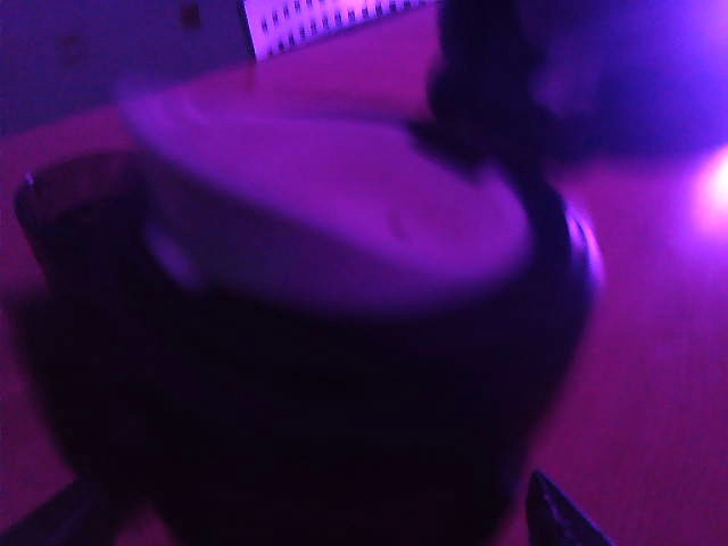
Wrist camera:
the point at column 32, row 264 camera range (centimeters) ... 35.9
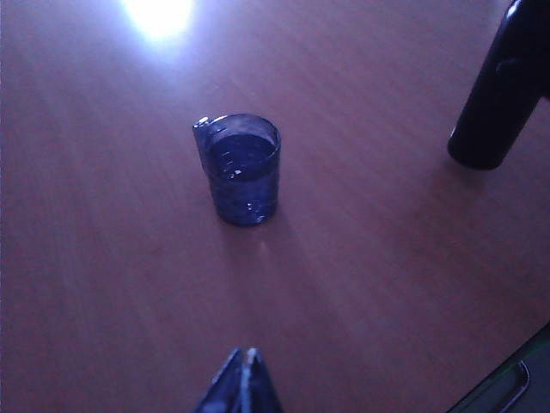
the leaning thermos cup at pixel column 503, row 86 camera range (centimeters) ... 39.4
